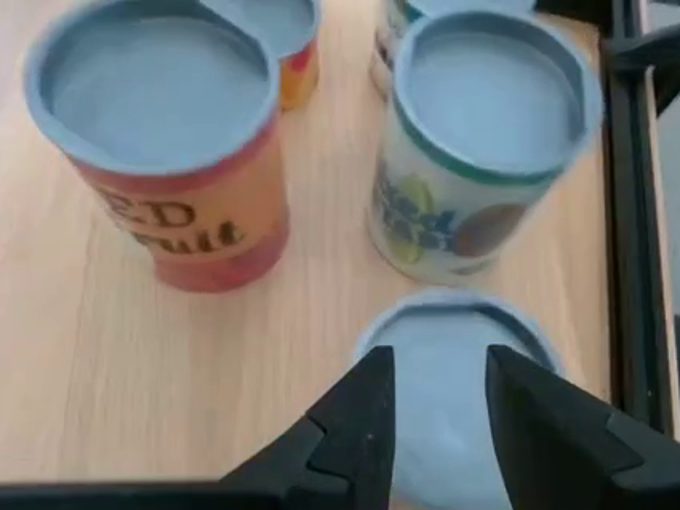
After img = np.flipud(img), which side of the red-labelled can @ (173,152) is the green-and-white can @ (480,136) on, right or left? Right
To nest the red-labelled can @ (173,152) onto the green-and-white can @ (480,136), which horizontal direction must the red-labelled can @ (173,152) move as the camera sees it: right or left? Right
